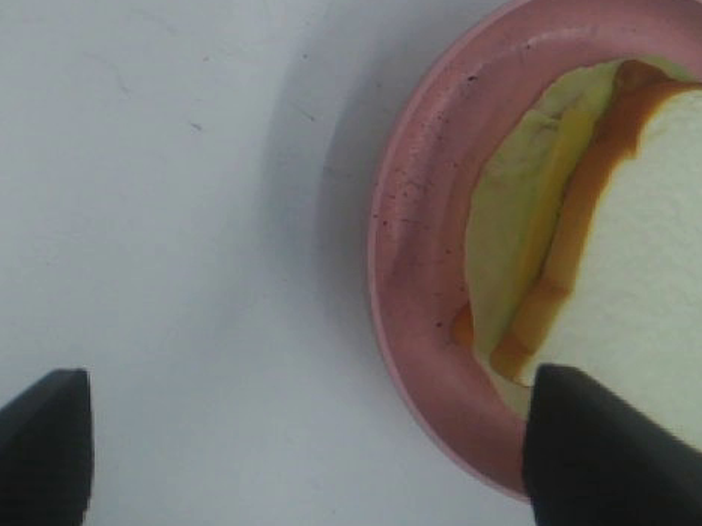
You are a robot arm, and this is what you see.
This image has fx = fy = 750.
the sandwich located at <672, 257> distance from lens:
287 millimeters
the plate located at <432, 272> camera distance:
313 millimeters
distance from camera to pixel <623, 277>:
282 millimeters
